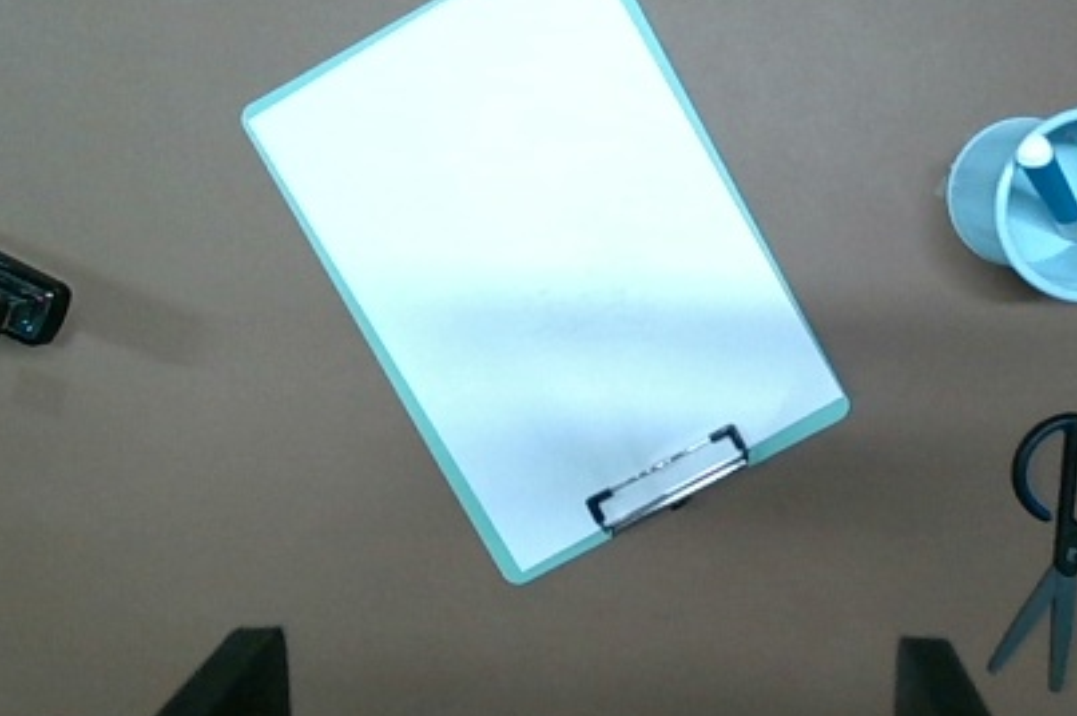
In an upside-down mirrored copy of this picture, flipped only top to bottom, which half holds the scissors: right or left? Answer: Right
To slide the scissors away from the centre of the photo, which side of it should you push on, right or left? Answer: Left
